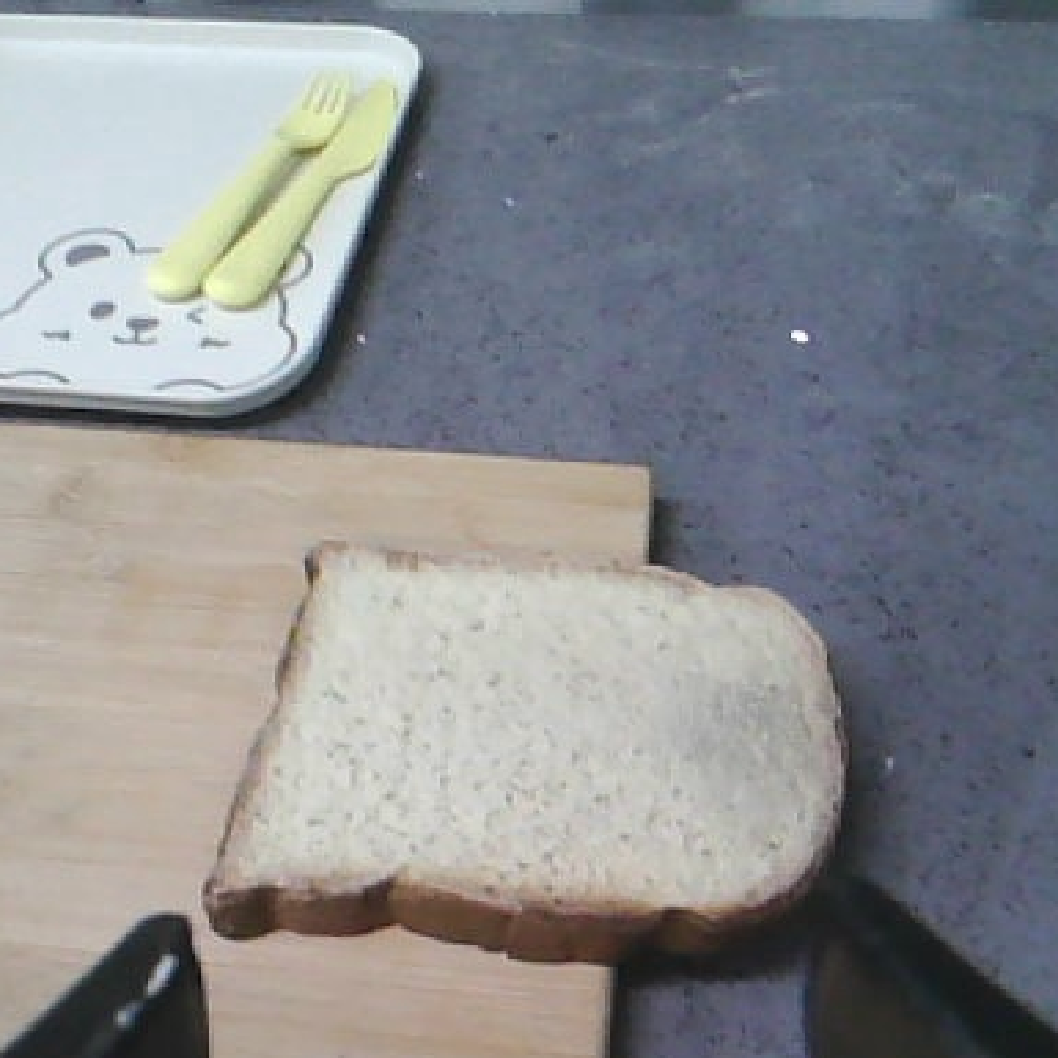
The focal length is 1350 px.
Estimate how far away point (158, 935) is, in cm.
10.7
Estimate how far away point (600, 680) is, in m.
0.327
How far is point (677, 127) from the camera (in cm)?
57.6
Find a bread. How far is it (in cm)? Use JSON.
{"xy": [545, 762], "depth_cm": 31.1}
